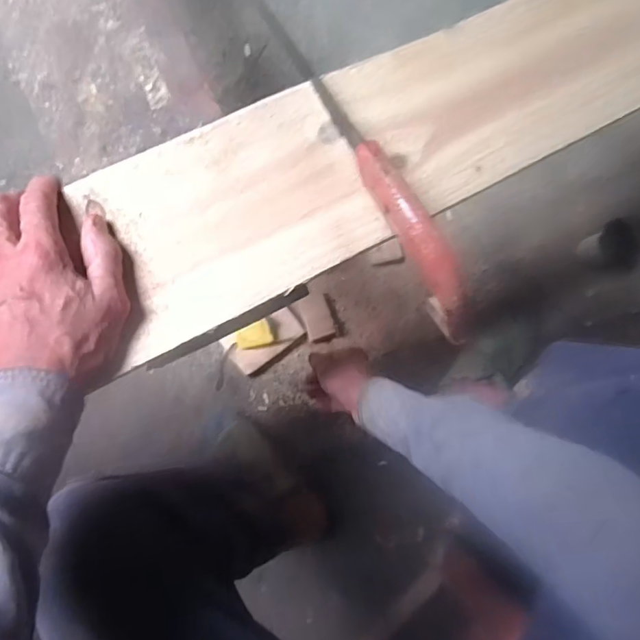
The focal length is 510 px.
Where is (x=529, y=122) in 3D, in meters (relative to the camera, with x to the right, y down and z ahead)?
(0.167, -0.157, 0.406)

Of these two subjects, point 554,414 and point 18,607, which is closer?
point 18,607

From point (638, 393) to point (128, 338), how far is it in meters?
0.421

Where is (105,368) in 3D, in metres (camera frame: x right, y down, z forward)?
(-0.141, 0.032, 0.333)

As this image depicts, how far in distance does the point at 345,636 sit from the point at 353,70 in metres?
0.770

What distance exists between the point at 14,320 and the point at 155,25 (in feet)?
0.852

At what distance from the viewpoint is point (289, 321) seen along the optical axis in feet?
2.728

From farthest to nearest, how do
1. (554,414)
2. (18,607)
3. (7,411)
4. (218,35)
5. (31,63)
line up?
(218,35) > (554,414) > (31,63) > (7,411) > (18,607)

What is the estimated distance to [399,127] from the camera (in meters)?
0.392

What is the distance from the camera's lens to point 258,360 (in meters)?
0.819

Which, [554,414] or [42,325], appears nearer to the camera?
[42,325]

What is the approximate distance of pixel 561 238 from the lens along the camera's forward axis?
2.683ft

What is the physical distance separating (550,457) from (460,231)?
565mm

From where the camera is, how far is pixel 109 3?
0.403 meters

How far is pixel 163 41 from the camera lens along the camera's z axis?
1.323 ft

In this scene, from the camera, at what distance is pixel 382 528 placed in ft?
2.636

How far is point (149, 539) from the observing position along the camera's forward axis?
380 millimetres

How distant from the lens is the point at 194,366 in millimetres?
840

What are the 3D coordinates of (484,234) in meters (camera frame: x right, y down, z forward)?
(0.283, -0.147, 0.877)

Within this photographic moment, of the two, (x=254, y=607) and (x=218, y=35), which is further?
(x=218, y=35)

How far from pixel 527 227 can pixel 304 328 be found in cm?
40.0

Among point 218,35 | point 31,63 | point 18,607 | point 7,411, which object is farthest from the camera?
point 218,35
